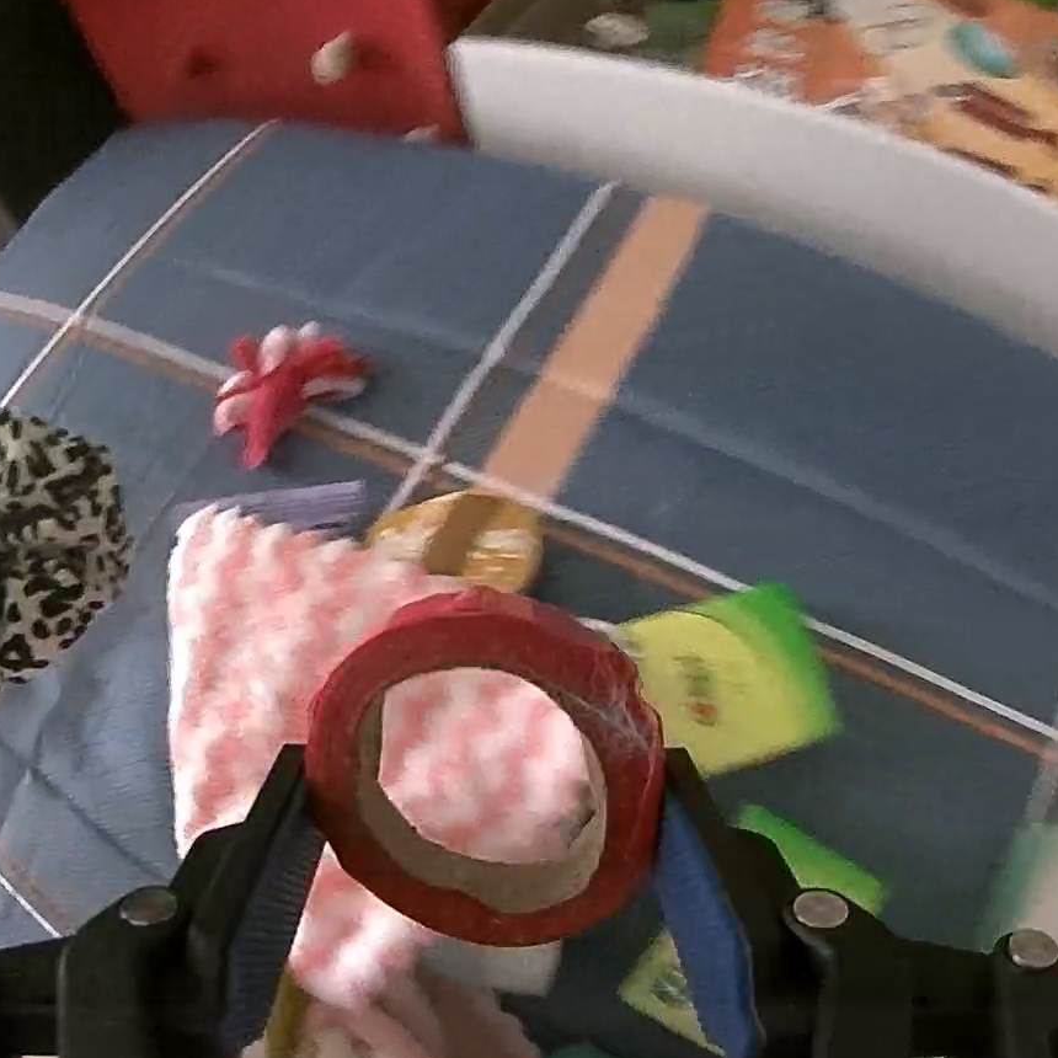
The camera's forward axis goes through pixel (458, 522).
**Question:** Taking the camera as the origin, where is the red tape roll? Express it as x, y, z in cm along x right, y down, z forward.
**Answer:** (0.4, 5.3, 10.9)

